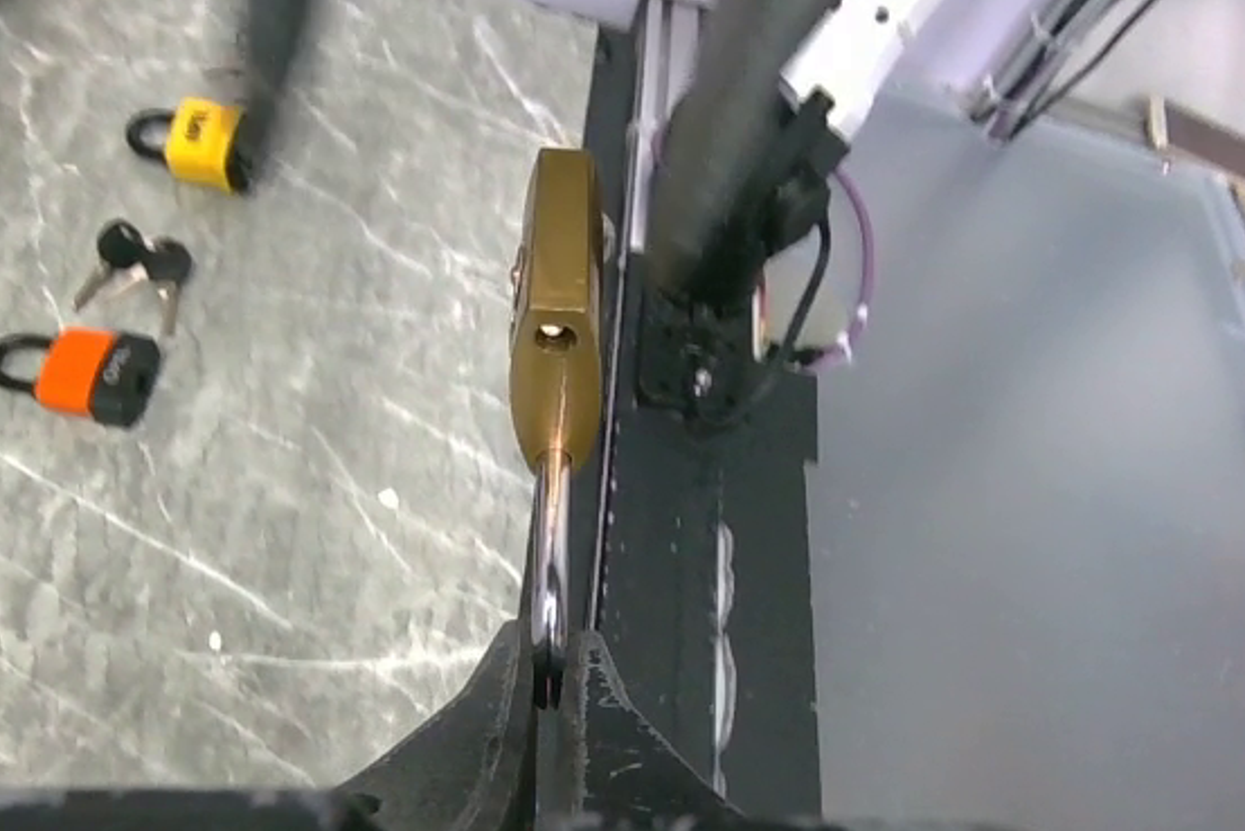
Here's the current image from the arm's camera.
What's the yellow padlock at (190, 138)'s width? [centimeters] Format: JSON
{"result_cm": 5}
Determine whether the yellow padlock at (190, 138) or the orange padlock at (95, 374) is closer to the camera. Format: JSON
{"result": "orange padlock"}
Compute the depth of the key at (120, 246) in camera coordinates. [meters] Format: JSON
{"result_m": 0.45}
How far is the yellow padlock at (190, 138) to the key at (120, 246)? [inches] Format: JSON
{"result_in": 3}
